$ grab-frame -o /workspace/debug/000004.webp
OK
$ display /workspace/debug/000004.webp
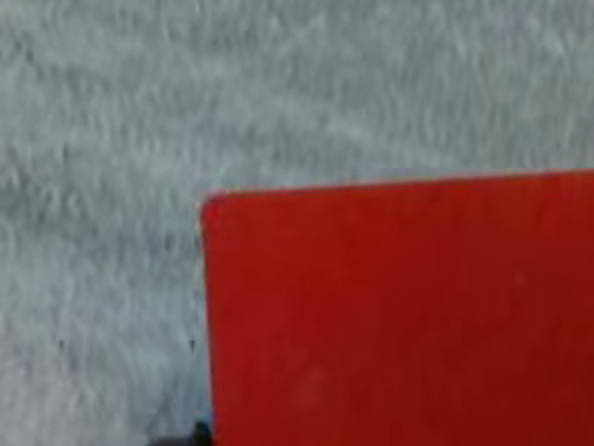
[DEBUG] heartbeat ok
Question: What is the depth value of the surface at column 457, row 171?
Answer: About 213 millimetres.

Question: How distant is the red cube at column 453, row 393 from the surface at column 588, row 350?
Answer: About 12 millimetres.

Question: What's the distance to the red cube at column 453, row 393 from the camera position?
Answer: About 110 millimetres.

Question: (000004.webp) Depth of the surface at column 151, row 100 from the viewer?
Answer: About 214 millimetres.

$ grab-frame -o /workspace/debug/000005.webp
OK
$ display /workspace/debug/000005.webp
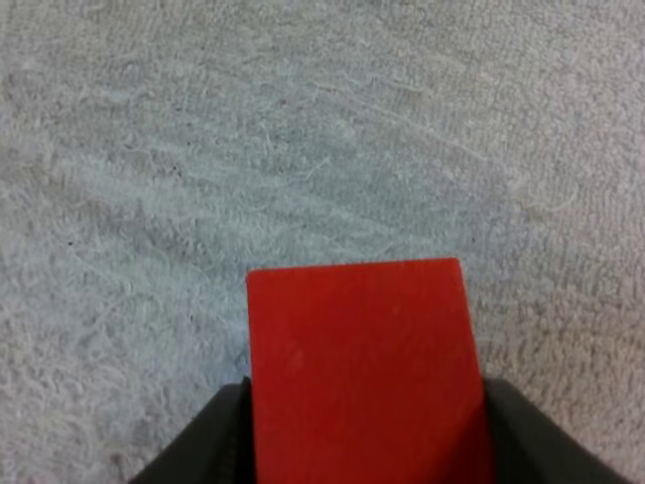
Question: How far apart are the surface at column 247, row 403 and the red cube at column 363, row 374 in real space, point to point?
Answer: About 21 millimetres.

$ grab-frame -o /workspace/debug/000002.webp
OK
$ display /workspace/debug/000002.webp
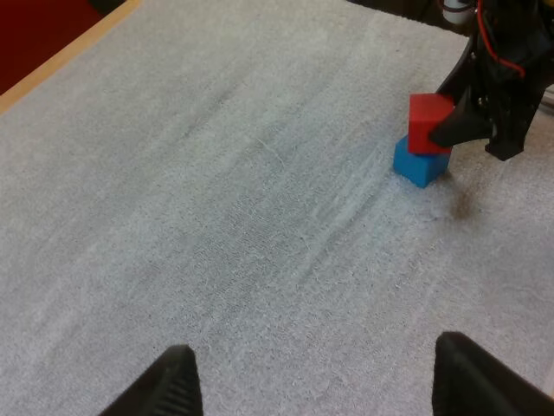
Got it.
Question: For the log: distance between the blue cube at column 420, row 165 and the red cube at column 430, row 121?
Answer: About 58 millimetres.

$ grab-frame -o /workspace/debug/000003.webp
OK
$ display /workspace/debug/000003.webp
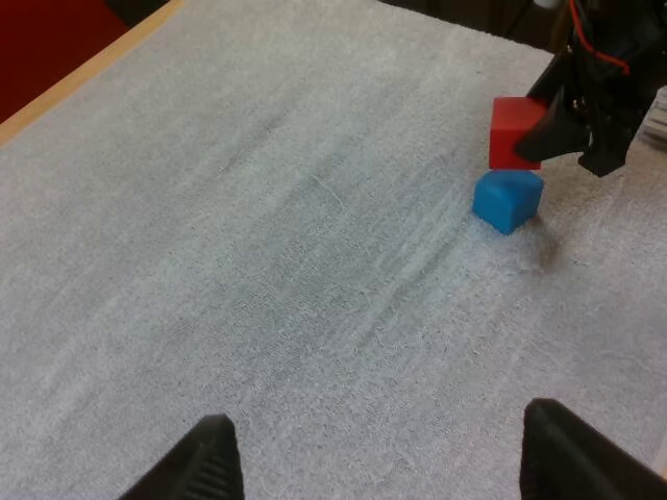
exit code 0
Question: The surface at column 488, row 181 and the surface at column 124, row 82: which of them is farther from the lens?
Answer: The surface at column 124, row 82.

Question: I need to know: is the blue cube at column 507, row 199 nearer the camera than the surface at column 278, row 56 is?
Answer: Yes.

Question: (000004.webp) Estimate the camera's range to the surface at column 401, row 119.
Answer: About 214 millimetres.

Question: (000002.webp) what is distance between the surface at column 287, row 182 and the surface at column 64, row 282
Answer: About 238 millimetres.

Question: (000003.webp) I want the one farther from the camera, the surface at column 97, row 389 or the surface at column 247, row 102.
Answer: The surface at column 247, row 102.

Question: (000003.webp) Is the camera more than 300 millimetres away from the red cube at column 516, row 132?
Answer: Yes.

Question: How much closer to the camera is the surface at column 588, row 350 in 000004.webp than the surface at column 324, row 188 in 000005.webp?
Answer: 86 millimetres.

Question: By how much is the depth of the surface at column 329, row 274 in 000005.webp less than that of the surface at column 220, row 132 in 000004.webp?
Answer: 96 millimetres.

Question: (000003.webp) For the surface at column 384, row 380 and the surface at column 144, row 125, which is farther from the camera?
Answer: The surface at column 144, row 125.

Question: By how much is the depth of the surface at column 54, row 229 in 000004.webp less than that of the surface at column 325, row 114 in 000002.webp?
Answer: 395 millimetres.

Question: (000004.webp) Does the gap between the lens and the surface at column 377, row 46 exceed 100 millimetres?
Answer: Yes.

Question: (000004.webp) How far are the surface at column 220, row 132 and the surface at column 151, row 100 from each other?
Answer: About 12 millimetres.

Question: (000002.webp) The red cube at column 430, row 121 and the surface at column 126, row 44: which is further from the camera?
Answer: The surface at column 126, row 44.

